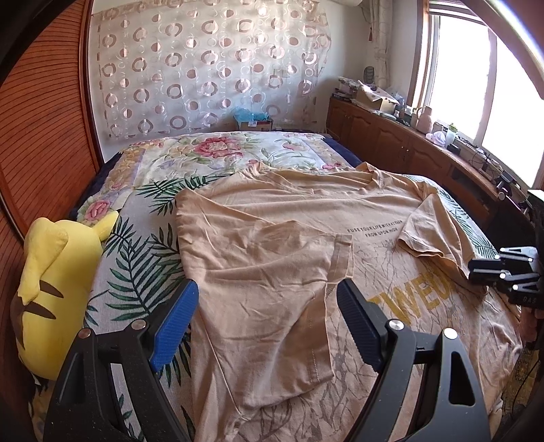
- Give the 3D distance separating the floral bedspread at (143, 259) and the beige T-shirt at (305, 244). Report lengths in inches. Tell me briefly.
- Looks like 6.7 inches.
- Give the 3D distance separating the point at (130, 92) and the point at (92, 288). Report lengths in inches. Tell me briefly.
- Looks like 75.8 inches.
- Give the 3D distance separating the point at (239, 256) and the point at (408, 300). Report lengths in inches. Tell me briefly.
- Looks like 7.0 inches.
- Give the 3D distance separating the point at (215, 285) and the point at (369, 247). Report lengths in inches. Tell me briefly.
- Looks like 6.7 inches.
